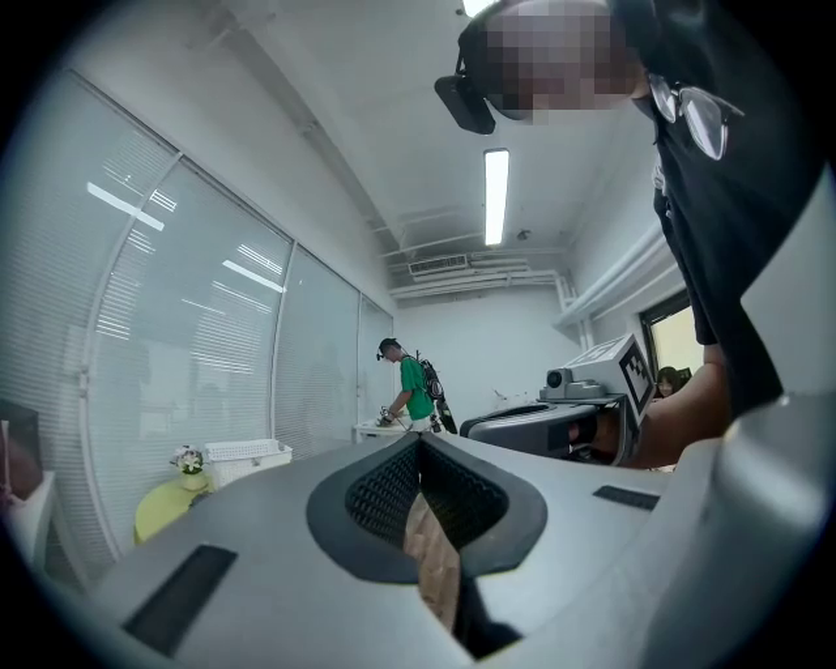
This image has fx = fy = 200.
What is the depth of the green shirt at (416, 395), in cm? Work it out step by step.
True span ≈ 61.0 cm
Opposite edges: (406, 358), (423, 417)
Span in pixels = √((423 − 406)² + (417 − 358)²) = 61 px
Distance from the camera = focal length × true span / span in pixels = 200 × 61.0 / 61 = 200.0 cm
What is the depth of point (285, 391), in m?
1.24
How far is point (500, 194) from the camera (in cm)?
149.6
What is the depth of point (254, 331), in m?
1.06
